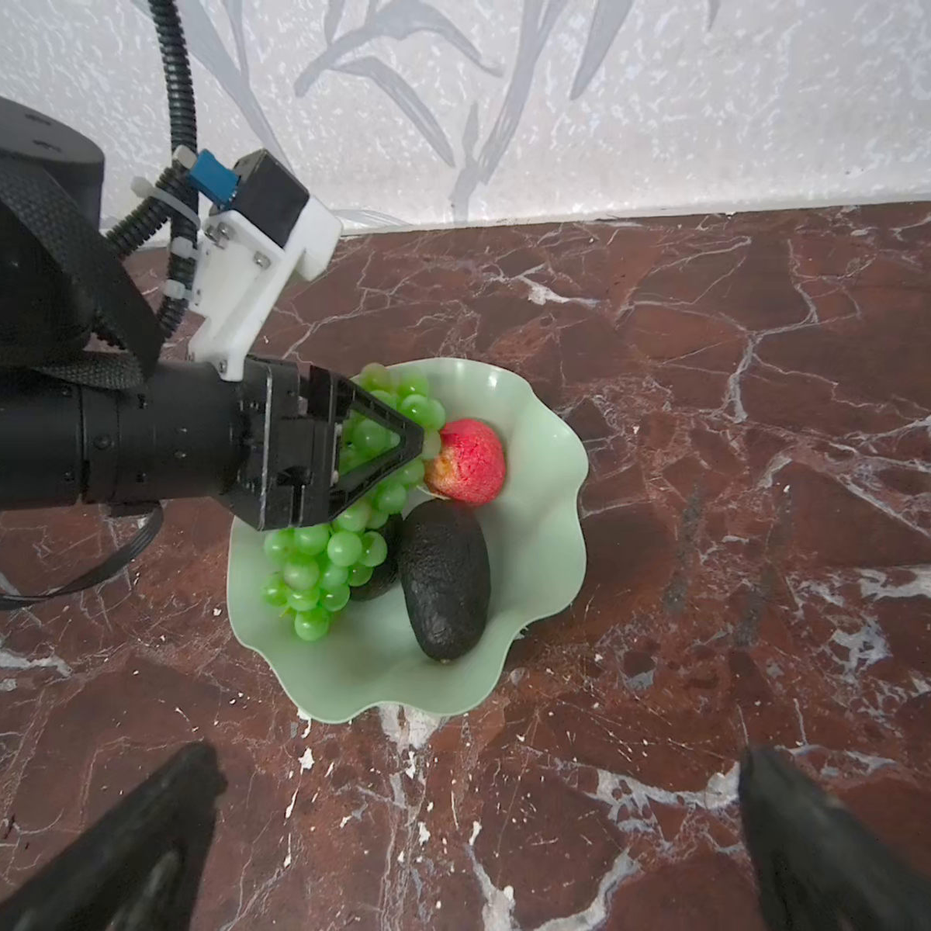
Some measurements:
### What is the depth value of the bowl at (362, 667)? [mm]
302 millimeters

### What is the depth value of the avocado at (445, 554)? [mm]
305 millimeters

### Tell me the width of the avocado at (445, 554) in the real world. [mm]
51 millimeters

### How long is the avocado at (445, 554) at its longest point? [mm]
88 millimeters

